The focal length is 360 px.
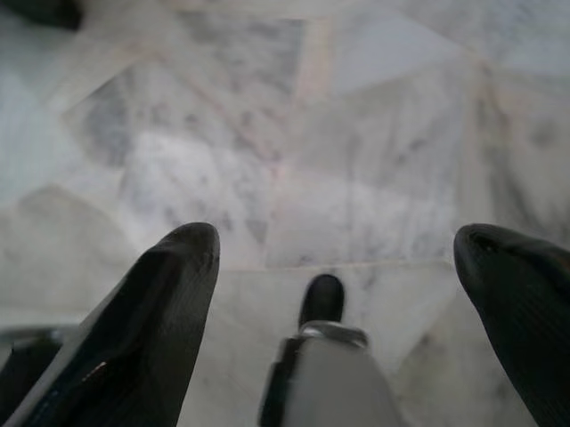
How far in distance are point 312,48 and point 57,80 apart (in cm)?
60.0

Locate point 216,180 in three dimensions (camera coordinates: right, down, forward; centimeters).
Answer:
(-13.2, -5.7, 71.2)

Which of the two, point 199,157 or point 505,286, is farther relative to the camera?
point 199,157

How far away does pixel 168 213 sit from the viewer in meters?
0.715

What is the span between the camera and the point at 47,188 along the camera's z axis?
784mm

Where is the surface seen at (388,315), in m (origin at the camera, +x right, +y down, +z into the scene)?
(0.186, 0.190, 0.648)

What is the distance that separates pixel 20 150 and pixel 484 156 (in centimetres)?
98.2

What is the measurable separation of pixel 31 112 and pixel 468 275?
1012 millimetres

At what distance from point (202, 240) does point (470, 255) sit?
6.8 cm

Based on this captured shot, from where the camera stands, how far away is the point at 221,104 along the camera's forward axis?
737 millimetres

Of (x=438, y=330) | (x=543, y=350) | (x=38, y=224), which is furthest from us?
(x=38, y=224)

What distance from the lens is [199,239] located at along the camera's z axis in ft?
0.290

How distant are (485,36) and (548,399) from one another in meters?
0.863

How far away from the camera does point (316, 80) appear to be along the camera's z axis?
2.350 ft

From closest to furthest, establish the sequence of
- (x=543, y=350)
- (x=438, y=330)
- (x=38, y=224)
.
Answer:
1. (x=543, y=350)
2. (x=438, y=330)
3. (x=38, y=224)

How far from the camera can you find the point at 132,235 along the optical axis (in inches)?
28.38

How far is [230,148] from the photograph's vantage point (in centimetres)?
71.8

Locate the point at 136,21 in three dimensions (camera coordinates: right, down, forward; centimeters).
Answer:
(-34.4, -43.6, 84.2)

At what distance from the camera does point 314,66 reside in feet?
2.369

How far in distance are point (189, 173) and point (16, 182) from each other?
0.417 m

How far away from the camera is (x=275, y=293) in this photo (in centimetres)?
67.6

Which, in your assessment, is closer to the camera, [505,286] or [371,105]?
[505,286]
